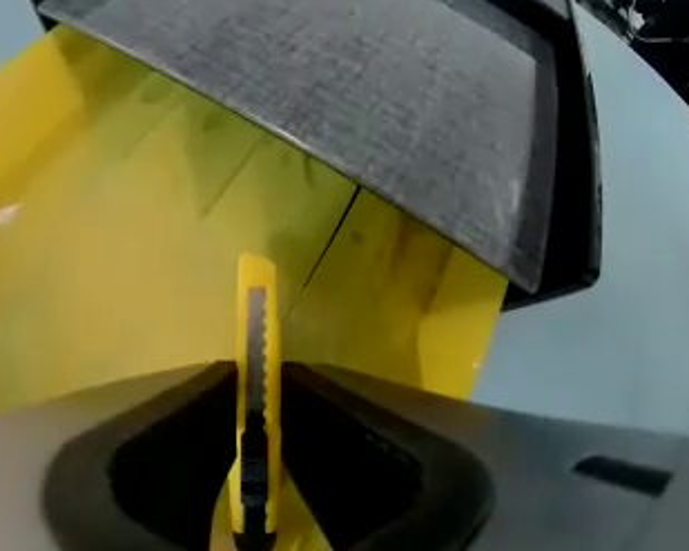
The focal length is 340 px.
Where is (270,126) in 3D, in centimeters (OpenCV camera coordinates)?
(-1.8, -3.9, 8.1)

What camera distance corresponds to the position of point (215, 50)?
0.293 ft

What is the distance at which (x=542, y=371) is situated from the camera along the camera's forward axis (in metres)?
0.162

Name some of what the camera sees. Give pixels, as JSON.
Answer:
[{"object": "small yellow utility knife", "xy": [255, 358]}, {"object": "grey panel", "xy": [326, 52]}]

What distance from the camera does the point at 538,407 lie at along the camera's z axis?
15.7 cm

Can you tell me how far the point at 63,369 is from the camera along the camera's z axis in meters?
0.112

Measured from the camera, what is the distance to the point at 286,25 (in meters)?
0.096

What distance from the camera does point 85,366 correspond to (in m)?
0.115

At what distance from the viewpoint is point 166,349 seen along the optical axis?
0.406 ft

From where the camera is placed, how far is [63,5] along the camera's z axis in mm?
71
